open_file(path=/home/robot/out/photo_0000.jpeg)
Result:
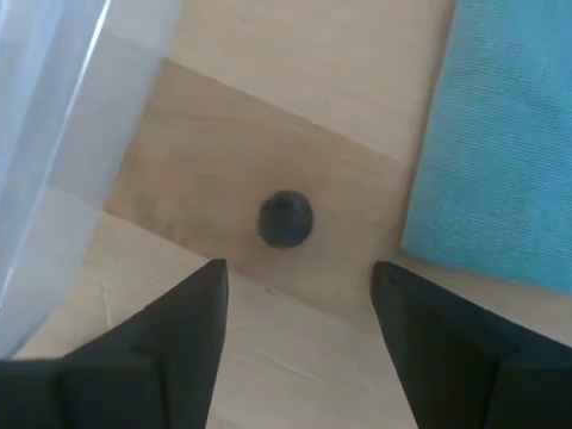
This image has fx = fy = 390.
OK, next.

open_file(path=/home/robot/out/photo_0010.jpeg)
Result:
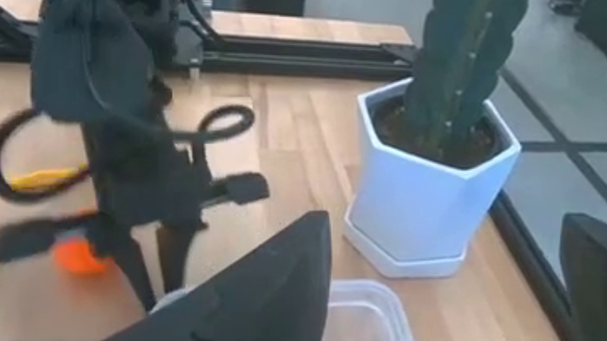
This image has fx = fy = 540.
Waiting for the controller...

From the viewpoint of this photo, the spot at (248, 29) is 81.5 cm away.
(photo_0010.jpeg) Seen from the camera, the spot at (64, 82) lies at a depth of 30.1 cm.
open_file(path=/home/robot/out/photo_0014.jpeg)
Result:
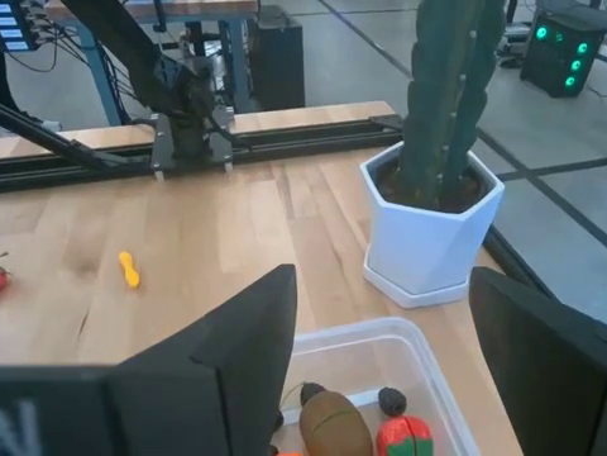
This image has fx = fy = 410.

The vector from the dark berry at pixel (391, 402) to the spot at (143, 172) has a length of 50.7 cm.
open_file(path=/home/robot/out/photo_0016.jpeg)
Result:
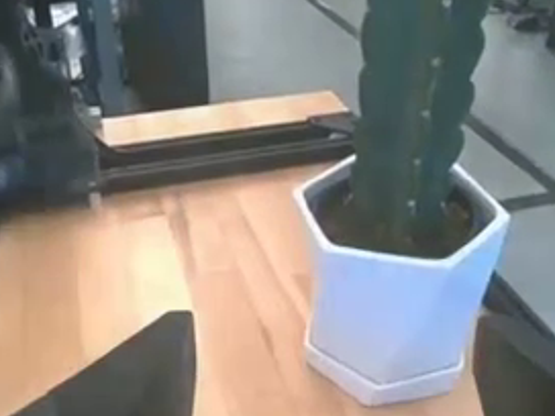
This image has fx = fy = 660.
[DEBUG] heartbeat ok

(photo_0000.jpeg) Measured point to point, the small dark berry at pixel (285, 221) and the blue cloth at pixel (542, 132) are 6.5 cm apart.
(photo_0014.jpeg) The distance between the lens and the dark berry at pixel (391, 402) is 34.7 cm.
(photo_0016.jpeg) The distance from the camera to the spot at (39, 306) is 55.9 cm.
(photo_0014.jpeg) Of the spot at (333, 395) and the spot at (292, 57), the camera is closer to the spot at (333, 395).
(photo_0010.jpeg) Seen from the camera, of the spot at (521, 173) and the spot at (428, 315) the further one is the spot at (521, 173).
